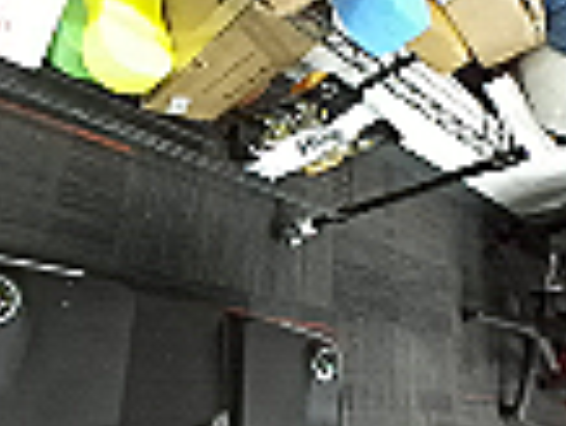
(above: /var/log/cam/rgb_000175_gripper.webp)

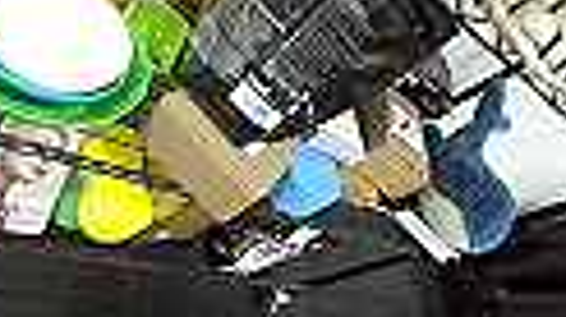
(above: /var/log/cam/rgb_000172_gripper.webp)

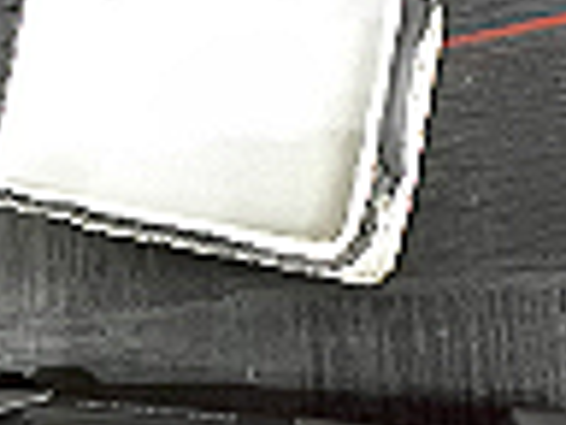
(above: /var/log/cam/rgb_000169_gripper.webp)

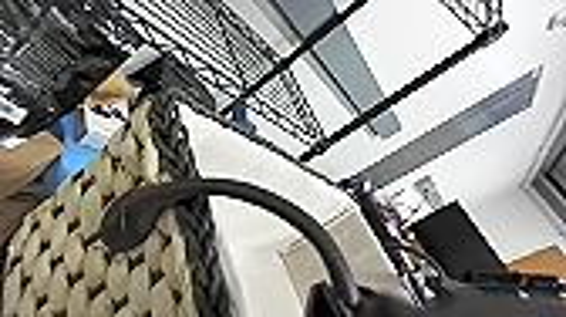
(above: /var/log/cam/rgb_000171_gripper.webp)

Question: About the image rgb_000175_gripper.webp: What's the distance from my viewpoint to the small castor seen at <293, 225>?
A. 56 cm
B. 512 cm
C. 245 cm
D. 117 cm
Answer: D. 117 cm

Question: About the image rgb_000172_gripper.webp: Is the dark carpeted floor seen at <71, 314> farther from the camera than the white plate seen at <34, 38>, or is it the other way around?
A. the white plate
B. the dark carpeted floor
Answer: B. the dark carpeted floor

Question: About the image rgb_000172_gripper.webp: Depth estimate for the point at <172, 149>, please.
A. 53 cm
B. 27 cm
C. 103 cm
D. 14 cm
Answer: A. 53 cm

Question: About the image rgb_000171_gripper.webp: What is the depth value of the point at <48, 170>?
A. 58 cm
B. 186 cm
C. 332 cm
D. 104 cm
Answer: A. 58 cm

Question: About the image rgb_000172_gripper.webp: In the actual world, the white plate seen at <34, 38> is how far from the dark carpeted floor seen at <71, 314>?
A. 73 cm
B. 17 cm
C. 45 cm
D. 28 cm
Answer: A. 73 cm

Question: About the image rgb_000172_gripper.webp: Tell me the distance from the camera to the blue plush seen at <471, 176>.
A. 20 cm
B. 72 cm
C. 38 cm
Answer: B. 72 cm

